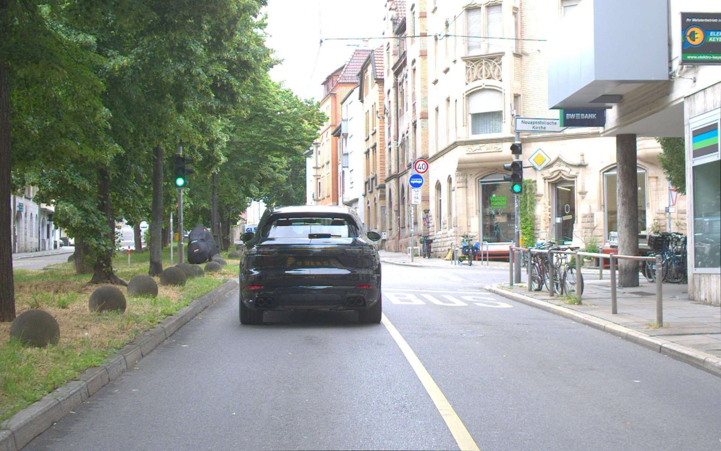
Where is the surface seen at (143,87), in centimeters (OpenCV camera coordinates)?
(-353, -217, 2110)

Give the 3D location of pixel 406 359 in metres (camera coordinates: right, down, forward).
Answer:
(0.51, 1.45, 13.50)

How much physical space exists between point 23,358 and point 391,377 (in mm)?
3340

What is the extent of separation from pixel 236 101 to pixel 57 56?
13083 millimetres

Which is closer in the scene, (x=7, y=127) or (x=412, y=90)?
(x=7, y=127)

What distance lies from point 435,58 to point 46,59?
52.7 metres

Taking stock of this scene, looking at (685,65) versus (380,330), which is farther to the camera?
(685,65)

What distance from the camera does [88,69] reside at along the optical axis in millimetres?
17090

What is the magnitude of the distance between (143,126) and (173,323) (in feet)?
19.0

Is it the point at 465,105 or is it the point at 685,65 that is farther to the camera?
the point at 465,105

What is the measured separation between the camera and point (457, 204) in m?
57.1

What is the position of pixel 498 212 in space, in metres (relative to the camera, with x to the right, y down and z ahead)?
(5.93, -0.35, 54.27)

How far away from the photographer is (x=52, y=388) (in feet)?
32.8

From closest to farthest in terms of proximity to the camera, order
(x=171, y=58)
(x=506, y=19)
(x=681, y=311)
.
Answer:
(x=681, y=311) → (x=171, y=58) → (x=506, y=19)

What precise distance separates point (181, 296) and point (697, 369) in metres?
8.87

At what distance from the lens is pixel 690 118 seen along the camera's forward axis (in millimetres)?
25197

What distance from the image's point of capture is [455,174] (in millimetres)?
57054

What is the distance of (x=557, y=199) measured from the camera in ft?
155

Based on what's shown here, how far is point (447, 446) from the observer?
8407 millimetres

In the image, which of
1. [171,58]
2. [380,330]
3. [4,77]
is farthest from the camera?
[171,58]

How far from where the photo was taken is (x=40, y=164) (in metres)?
16.6

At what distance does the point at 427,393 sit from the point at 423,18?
59.4 m

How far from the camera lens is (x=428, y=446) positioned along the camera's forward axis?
843 centimetres
